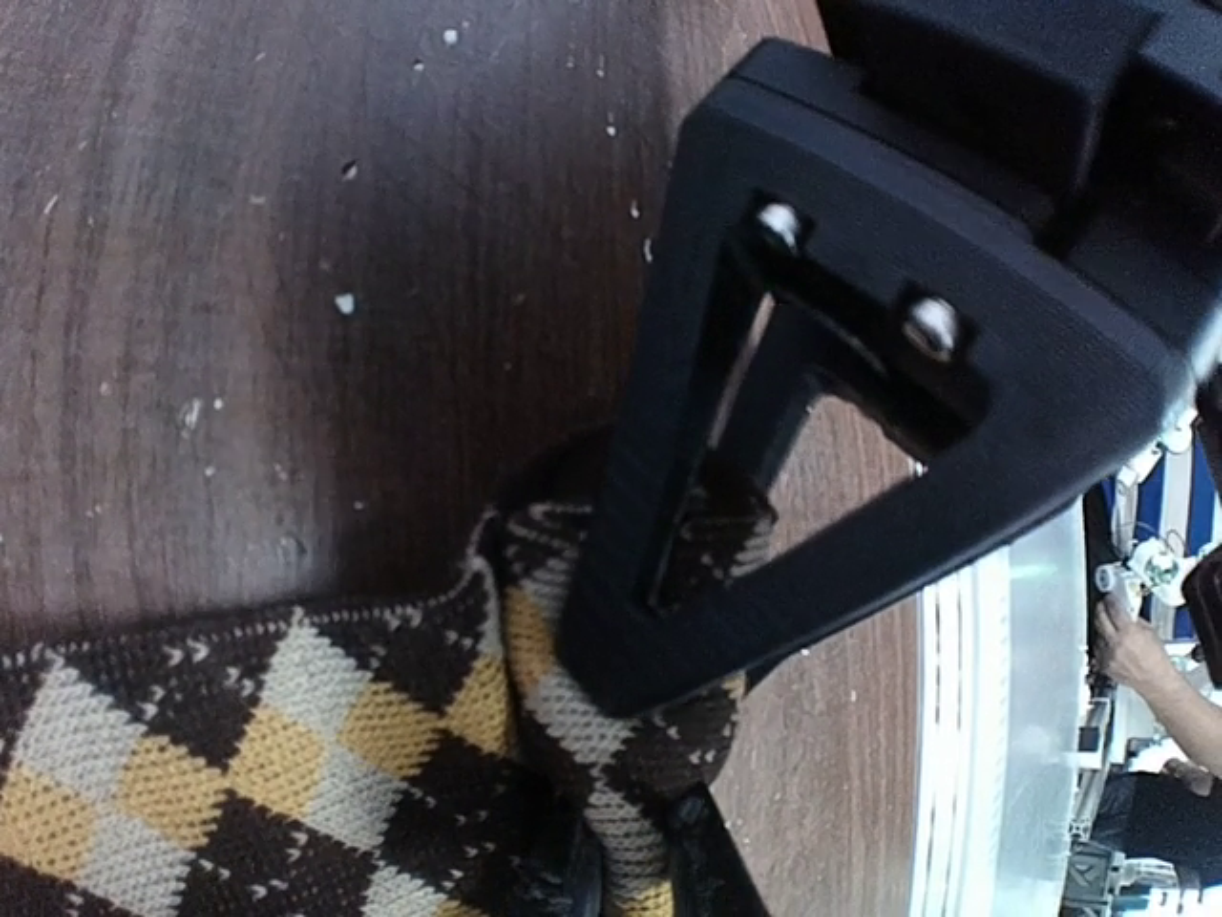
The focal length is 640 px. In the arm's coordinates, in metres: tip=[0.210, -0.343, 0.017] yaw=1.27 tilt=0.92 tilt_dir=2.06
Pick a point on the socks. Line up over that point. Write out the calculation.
Socks: at (230, 747)
Going straight down, the gripper lands at: (579, 791)
Offset right in the picture ≈ -0.059 m
Offset up in the picture ≈ 0.015 m
Picture right, in the arm's axes = (cos(yaw), sin(yaw)) = (cos(1.27), sin(1.27)) = (0.296, 0.955)
Picture up, in the arm's axes = (-sin(yaw), cos(yaw)) = (-0.955, 0.296)
Move = offset right · picture right + offset up · picture up = -0.059 · (0.296, 0.955) + 0.015 · (-0.955, 0.296) = (-0.032, -0.052) m
New position = tip + move = (0.210, -0.343) + (-0.032, -0.052) = (0.178, -0.395) m
Distance to move = √((-0.032)² + (-0.052)²) = 0.061 m
Lined up to begin with (within 0.02 m)? 0.061 ≥ 0.02, so no
